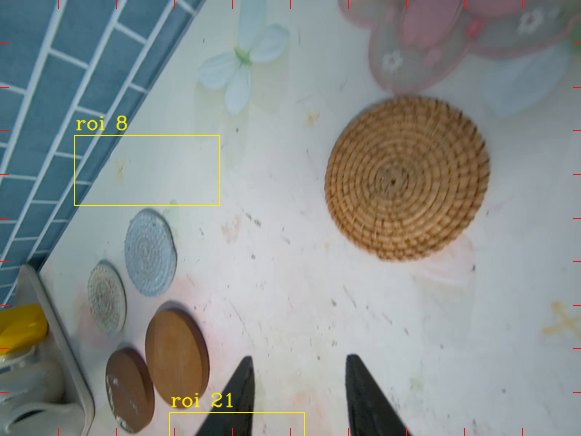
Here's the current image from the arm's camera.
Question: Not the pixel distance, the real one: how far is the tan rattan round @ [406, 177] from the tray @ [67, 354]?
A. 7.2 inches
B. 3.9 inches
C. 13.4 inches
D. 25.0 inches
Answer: D.

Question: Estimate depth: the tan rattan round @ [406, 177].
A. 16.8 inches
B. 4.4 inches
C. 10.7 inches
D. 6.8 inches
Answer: D.

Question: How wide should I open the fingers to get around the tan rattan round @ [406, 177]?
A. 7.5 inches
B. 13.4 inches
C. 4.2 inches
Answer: C.

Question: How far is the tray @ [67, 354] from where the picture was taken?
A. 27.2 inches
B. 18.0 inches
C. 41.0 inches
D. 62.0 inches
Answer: B.

